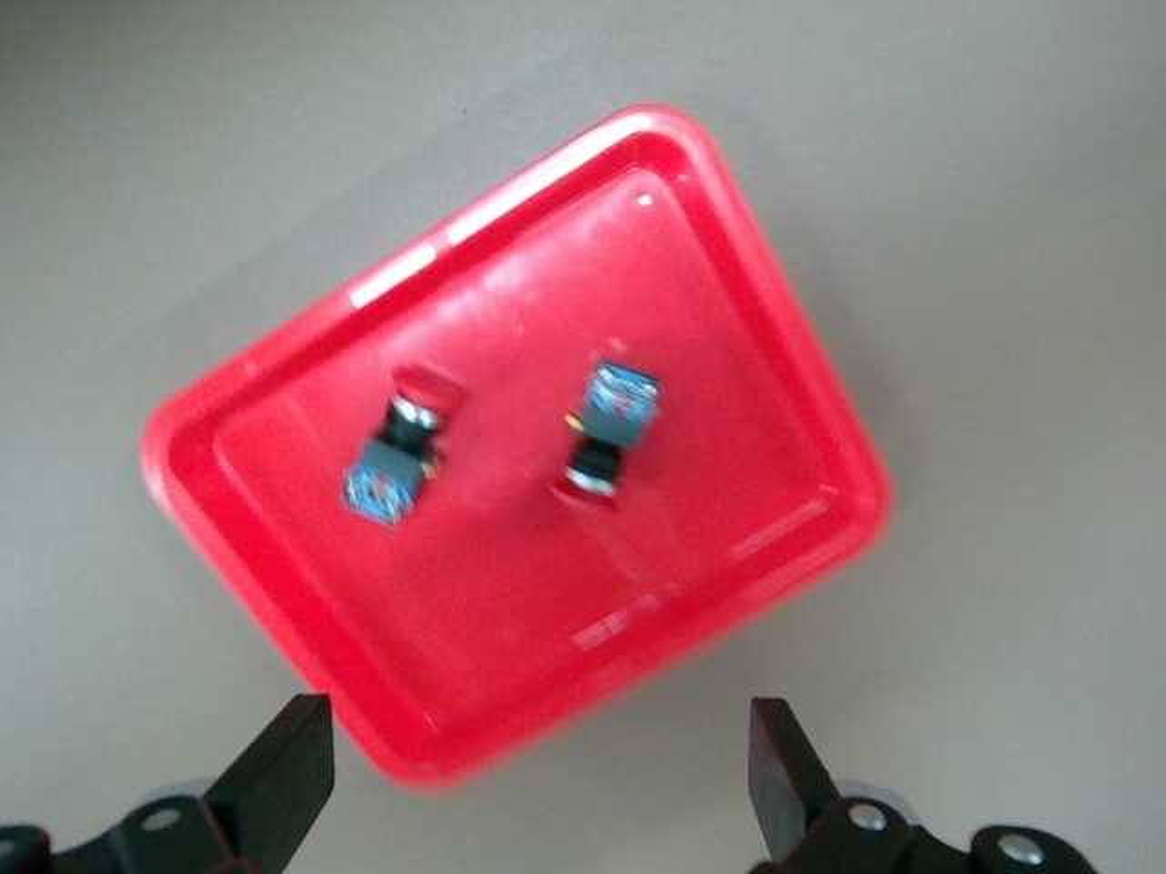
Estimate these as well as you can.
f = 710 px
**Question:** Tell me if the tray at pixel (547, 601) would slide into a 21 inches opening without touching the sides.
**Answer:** Yes.

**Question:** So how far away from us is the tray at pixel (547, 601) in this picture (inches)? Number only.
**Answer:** 16.3

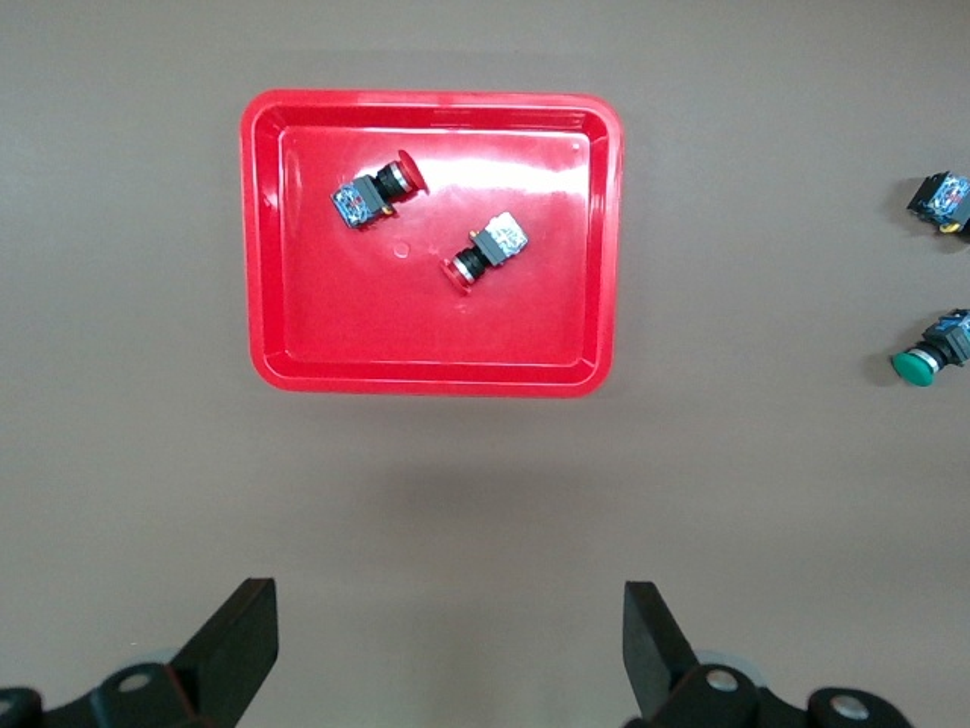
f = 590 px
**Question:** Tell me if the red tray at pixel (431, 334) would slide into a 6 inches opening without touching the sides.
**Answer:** No.

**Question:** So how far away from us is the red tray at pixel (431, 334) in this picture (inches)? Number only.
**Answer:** 22.0

